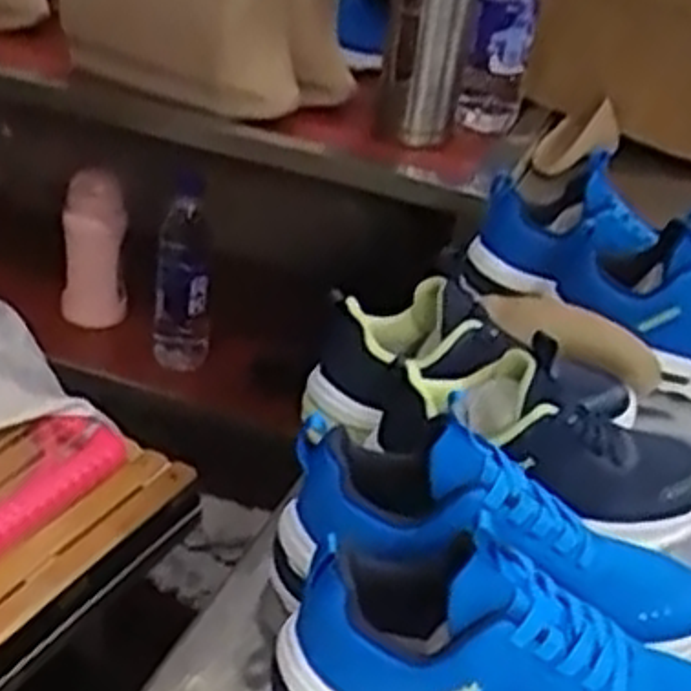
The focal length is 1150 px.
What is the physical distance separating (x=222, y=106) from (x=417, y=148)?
20.4 cm

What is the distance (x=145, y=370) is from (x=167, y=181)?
222mm

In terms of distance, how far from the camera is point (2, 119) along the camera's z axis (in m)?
1.516

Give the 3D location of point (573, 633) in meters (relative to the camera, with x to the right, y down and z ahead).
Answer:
(0.100, 0.127, 0.510)

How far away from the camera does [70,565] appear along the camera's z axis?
3.132 ft

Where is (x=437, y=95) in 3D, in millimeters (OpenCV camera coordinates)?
(84, -229, 1085)

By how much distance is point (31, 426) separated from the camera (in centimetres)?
104.1

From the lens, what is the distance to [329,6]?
1.157m

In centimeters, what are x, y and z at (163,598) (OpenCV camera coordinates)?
(-22.6, 31.6, 141.3)

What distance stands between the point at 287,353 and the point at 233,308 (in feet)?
0.335

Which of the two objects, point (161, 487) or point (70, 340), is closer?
point (161, 487)

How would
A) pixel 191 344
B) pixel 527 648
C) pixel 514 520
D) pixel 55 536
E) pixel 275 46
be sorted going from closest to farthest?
pixel 527 648, pixel 514 520, pixel 55 536, pixel 275 46, pixel 191 344

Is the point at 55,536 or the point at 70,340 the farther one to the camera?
the point at 70,340

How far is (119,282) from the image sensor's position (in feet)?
4.368

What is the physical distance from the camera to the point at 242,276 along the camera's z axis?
130.7 cm

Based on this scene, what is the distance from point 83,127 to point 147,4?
32.0 cm

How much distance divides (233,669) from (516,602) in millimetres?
157

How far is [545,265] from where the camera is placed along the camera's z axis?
0.869 meters

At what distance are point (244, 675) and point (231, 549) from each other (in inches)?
31.48

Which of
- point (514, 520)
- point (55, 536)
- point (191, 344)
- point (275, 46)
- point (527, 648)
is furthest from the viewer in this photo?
point (191, 344)

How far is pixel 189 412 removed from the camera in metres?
1.315

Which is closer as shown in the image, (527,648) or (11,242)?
(527,648)

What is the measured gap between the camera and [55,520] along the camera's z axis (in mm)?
979
